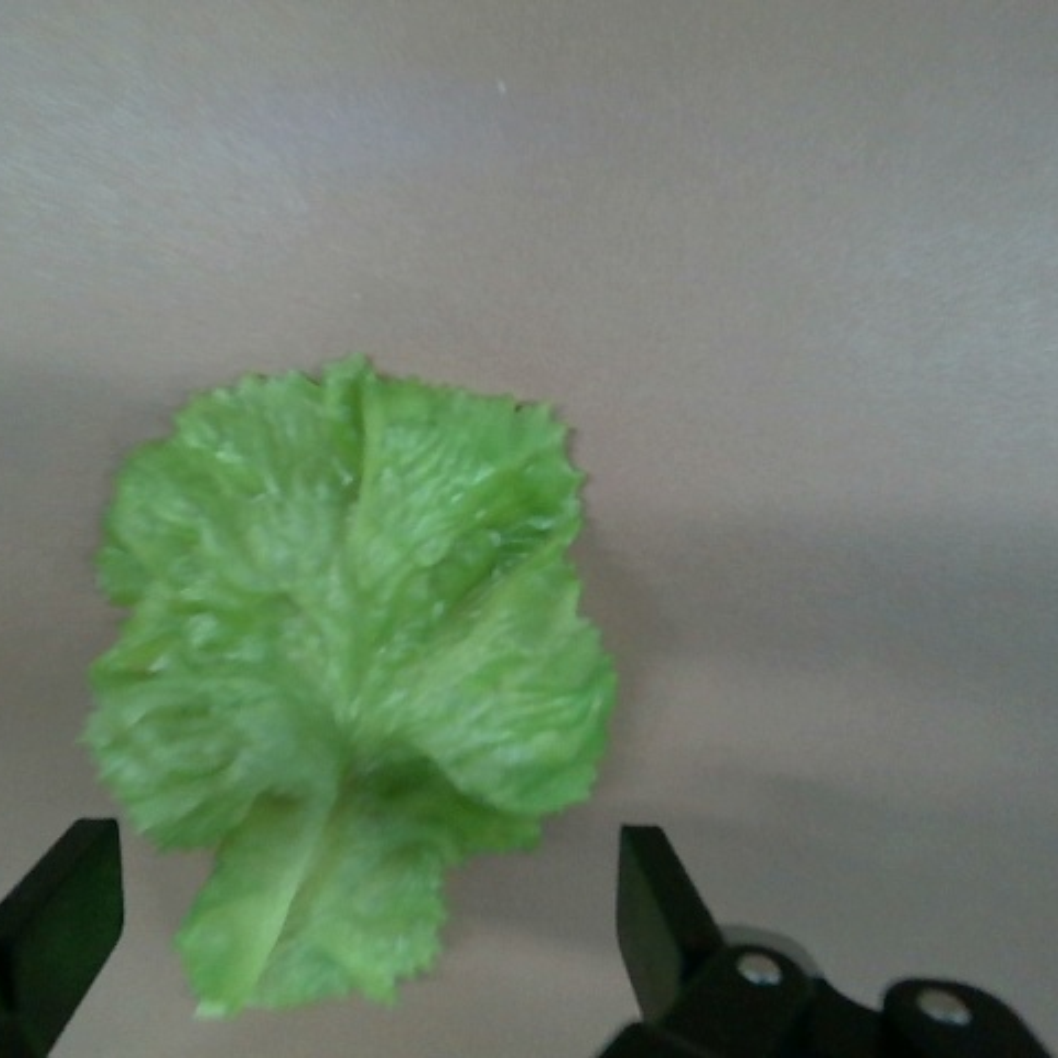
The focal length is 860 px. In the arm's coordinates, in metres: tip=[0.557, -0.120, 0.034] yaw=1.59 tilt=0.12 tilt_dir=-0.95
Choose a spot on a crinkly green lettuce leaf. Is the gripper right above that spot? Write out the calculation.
Crinkly green lettuce leaf: pixel (355, 677)
Where the gripper would land: (396, 773)
Offset right in the picture ≈ -0.009 m
Offset up in the picture ≈ 0.022 m
Picture right, in the arm's axes = (cos(yaw), sin(yaw)) = (cos(1.59), sin(1.59)) = (-0.019, 1.000)
Picture up, in the arm's axes = (-sin(yaw), cos(yaw)) = (-1.000, -0.019)
Move = offset right · picture right + offset up · picture up = -0.009 · (-0.019, 1.000) + 0.022 · (-1.000, -0.019) = (-0.022, -0.009) m
Target = tip + move = (0.557, -0.120) + (-0.022, -0.009) = (0.535, -0.129) m
Length of the move = √((-0.022)² + (-0.009)²) = 0.024 m
Lined up (within 0.02 m)? 0.024 ≥ 0.02, so no
